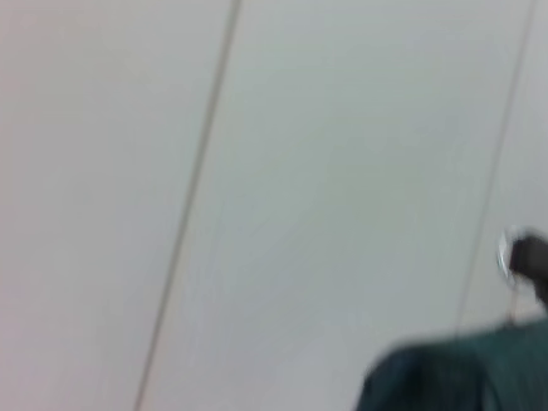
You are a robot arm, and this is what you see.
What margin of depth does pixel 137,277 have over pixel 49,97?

0.066 m.

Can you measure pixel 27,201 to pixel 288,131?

0.196 m.

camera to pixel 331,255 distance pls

0.616 m.

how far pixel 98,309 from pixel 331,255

0.208 m.

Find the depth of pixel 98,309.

0.476 m.

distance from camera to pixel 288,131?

0.552 m.

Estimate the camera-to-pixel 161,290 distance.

0.505 m.

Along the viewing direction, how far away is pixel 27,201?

0.429 m.

